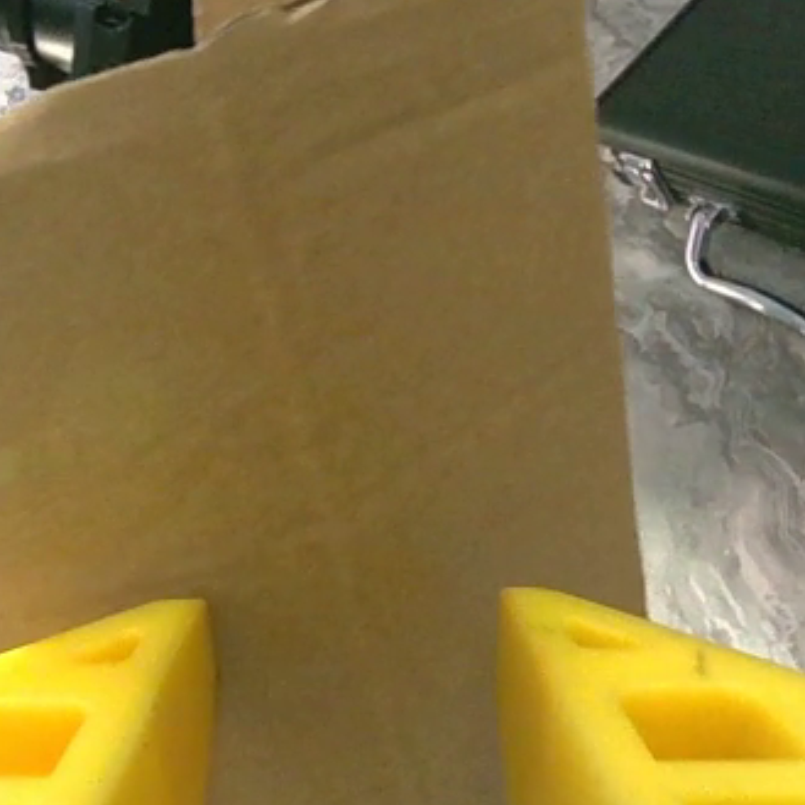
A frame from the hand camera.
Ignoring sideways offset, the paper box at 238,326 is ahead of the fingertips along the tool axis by 7 millimeters.
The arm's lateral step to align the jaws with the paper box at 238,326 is 10 millimeters to the left.
